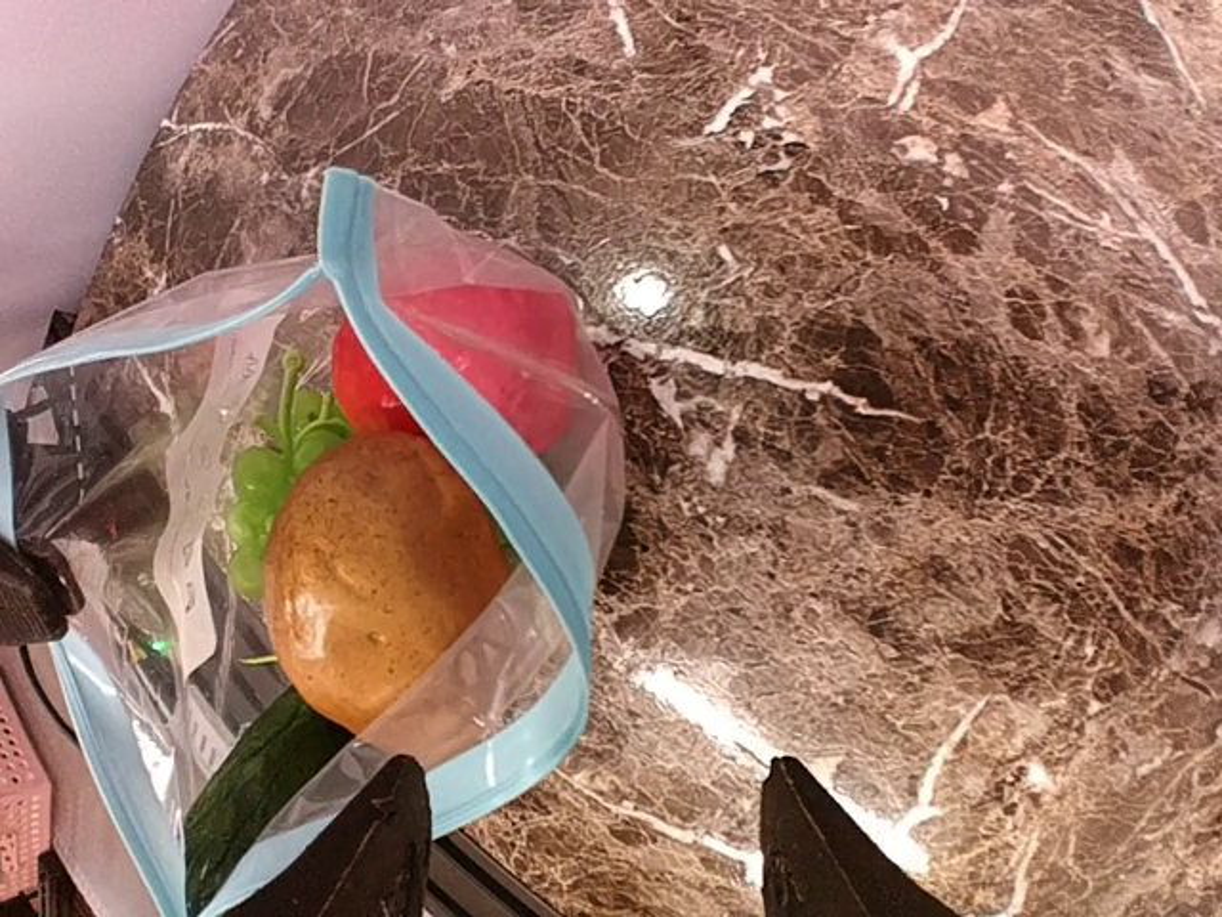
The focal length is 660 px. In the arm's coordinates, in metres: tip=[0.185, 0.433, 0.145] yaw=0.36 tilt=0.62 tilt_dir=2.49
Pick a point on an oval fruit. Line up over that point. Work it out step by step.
Oval fruit: at (384, 564)
Spot straight below the gripper: (731, 636)
Offset right in the picture ≈ -0.052 m
Offset up in the picture ≈ 0.032 m
Picture right, in the arm's axes = (cos(yaw), sin(yaw)) = (cos(0.36), sin(0.36)) = (0.936, 0.352)
Picture up, in the arm's axes = (-sin(yaw), cos(yaw)) = (-0.352, 0.936)
Move = offset right × picture right + offset up × picture up = -0.052 × (0.936, 0.352) + 0.032 × (-0.352, 0.936) = (-0.060, 0.012) m
Target = tip + move = (0.185, 0.433) + (-0.060, 0.012) = (0.125, 0.445) m
Distance to move = √((-0.060)² + 0.012²) = 0.061 m
Lined up to begin with (within 0.02 m)? 0.061 ≥ 0.02, so no
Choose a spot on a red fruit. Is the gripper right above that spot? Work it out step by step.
Red fruit: at (527, 325)
Spot straight below the gripper: (731, 636)
Offset right in the picture ≈ -0.041 m
Offset up in the picture ≈ 0.092 m
Picture right, in the arm's axes = (cos(yaw), sin(yaw)) = (cos(0.36), sin(0.36)) = (0.936, 0.352)
Picture up, in the arm's axes = (-sin(yaw), cos(yaw)) = (-0.352, 0.936)
Move = offset right × picture right + offset up × picture up = -0.041 × (0.936, 0.352) + 0.092 × (-0.352, 0.936) = (-0.071, 0.072) m
Target = tip + move = (0.185, 0.433) + (-0.071, 0.072) = (0.114, 0.505) m
Distance to move = √((-0.071)² + 0.072²) = 0.101 m
Lined up (within 0.02 m)? 0.101 ≥ 0.02, so no
